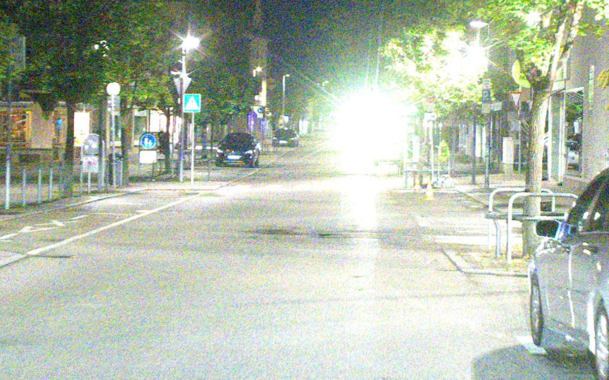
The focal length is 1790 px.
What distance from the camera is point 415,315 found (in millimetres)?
15641

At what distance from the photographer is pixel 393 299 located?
56.2 feet

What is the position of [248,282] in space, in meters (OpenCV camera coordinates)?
(-0.59, 0.97, 18.82)

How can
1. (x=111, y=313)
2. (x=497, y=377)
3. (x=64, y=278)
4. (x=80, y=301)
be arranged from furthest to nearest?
(x=64, y=278)
(x=80, y=301)
(x=111, y=313)
(x=497, y=377)

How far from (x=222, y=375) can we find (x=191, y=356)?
3.09 ft

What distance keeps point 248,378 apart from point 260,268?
31.2 feet

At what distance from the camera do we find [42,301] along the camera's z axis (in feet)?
54.8

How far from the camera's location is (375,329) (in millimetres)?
14527

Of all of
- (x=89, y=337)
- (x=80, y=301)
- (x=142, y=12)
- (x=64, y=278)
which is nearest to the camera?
(x=89, y=337)

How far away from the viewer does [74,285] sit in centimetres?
1867

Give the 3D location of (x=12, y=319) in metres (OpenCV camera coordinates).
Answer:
(-2.46, 1.09, 15.07)

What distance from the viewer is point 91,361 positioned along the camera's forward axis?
1221 cm

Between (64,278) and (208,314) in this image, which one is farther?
(64,278)

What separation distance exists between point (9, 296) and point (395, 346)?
517 centimetres

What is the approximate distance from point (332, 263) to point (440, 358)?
30.4ft

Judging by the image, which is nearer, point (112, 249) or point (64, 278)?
point (64, 278)

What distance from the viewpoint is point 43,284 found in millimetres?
18519

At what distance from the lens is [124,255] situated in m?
23.1

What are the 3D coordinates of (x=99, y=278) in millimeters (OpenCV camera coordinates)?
(-2210, 953, 19346)

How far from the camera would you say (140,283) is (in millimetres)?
18609

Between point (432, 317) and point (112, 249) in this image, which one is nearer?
point (432, 317)

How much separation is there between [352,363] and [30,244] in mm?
13145

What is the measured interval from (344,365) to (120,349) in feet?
5.88
